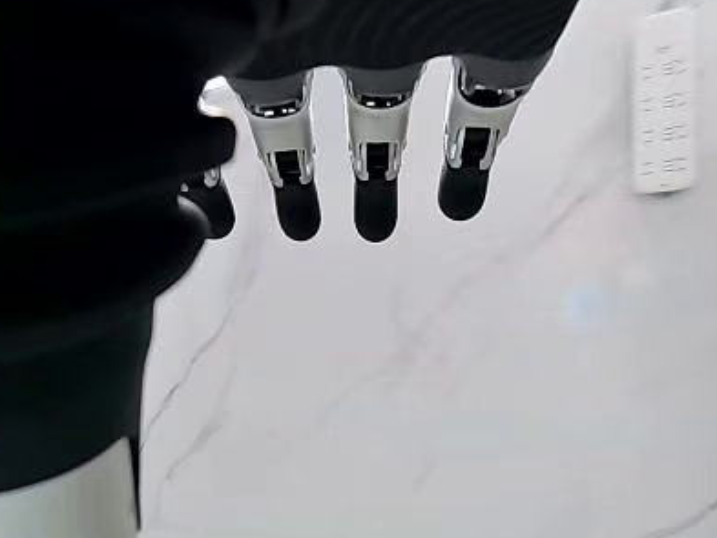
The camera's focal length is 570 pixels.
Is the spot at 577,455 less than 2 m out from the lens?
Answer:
yes
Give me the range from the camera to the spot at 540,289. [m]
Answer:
0.813 m
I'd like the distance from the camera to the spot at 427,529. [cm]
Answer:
93.5 cm
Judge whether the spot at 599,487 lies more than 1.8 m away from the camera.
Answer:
no
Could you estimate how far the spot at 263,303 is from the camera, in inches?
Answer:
41.4 in
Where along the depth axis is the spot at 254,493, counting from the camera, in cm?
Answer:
112.0 cm
